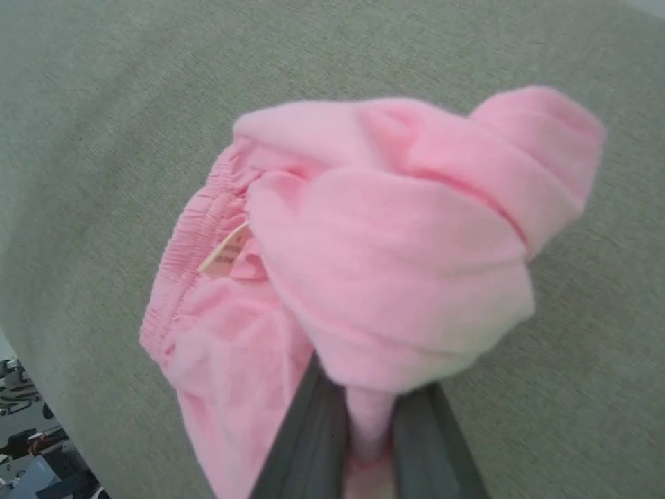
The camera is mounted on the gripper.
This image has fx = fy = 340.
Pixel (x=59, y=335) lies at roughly 25.8 cm from the camera.
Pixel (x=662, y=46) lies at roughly 19.6 cm from the camera.
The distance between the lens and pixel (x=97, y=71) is 29.2 cm.
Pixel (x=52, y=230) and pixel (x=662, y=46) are 45.4 cm apart.
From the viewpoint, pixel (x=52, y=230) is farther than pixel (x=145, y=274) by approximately 4.0 cm.
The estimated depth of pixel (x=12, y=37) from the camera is 34.3 cm.
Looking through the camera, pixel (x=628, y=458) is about 13.8 cm away.
